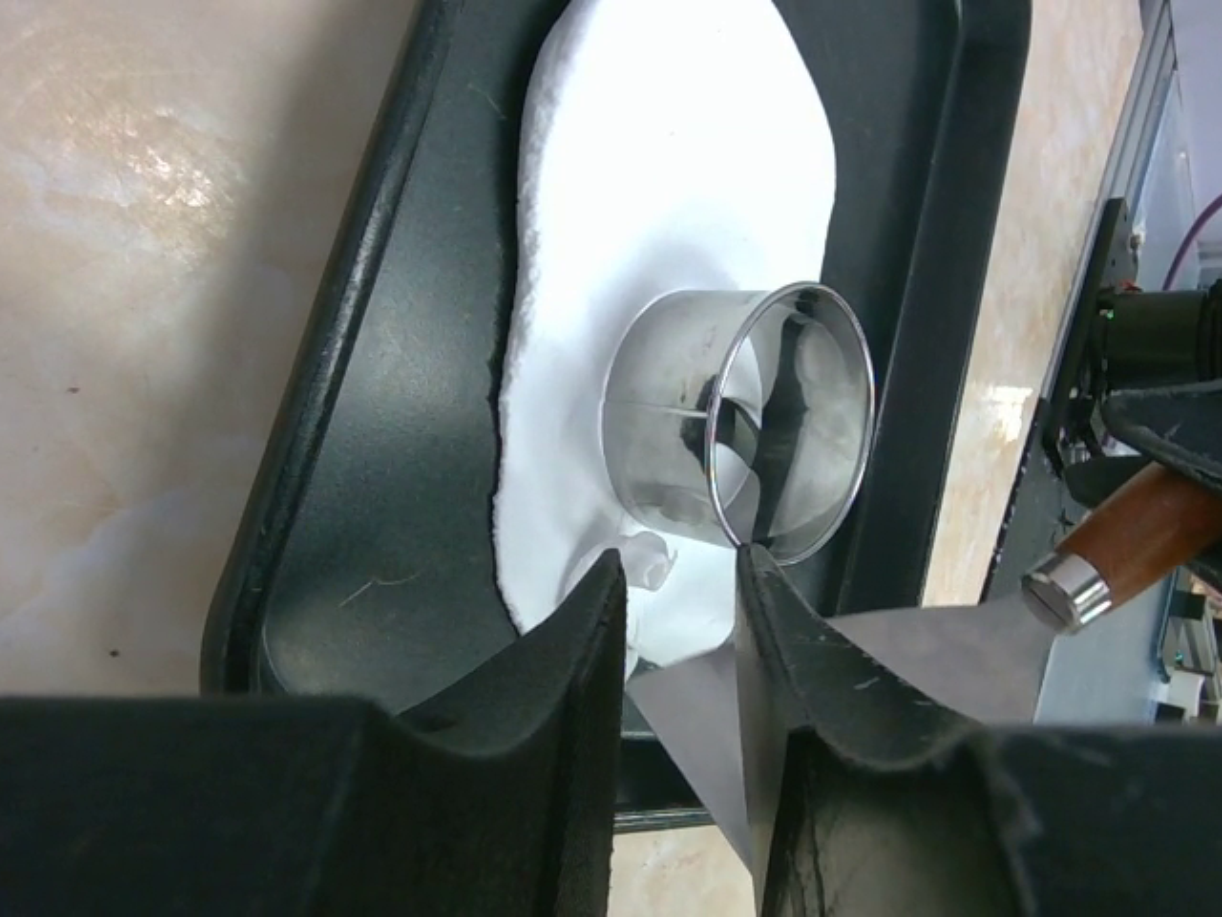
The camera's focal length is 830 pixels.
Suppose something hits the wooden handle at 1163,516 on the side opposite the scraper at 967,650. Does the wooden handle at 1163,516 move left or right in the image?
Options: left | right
left

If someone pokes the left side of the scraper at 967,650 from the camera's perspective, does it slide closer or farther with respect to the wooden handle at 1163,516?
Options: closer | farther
closer

